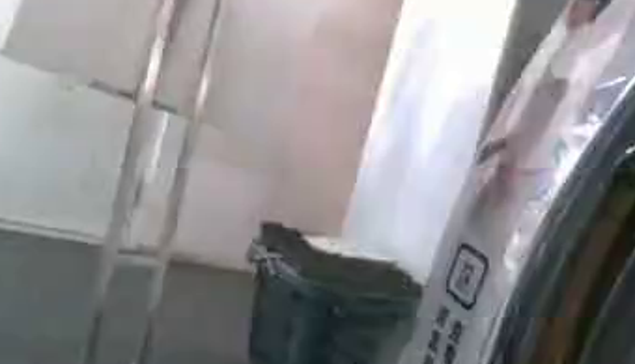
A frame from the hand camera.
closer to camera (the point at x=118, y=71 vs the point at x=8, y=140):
the point at x=118, y=71
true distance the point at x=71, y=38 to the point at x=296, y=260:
0.74 m
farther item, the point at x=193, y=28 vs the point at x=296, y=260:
the point at x=296, y=260
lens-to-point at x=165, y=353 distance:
1.90 m
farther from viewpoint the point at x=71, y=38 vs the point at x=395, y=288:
the point at x=395, y=288
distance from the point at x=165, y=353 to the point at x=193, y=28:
1.01 m
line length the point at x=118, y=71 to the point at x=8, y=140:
2.09 m
